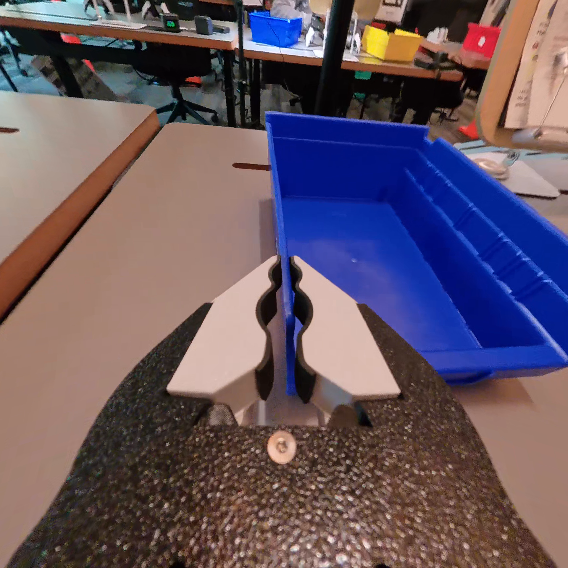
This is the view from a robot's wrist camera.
<question>I'd like the distance from the camera to the spot at (x=157, y=489). Give it in inches. Use a full sentence.</question>
<answer>The spot at (x=157, y=489) lies at roughly 1.7 inches from the camera.</answer>
<question>Compared to the spot at (x=341, y=251), how much farther from the lens is the spot at (x=298, y=11) in inches? Use a full sentence.</question>
<answer>Relative to the camera, the spot at (x=298, y=11) is deeper than the spot at (x=341, y=251) by 46.4 inches.</answer>
<question>depth of the spot at (x=197, y=130)
Give it in inches. Use a full sentence.</question>
<answer>Measured from the camera, the spot at (x=197, y=130) is 19.1 inches away.</answer>
<question>How far is the spot at (x=546, y=242) from where the picture was taken in inches? Use a full sentence.</question>
<answer>The spot at (x=546, y=242) appears at a camera distance of 7.1 inches.</answer>
<question>Please tell me the depth of the spot at (x=522, y=164) as seen from the camera. Give it in inches. Use a full sentence.</question>
<answer>The distance from the camera to the spot at (x=522, y=164) comes out to 20.4 inches.</answer>
<question>Please report the distance between the lens and the spot at (x=6, y=558). Give it in inches. Use a full sentence.</question>
<answer>The camera sees the spot at (x=6, y=558) at a depth of 4.8 inches.</answer>
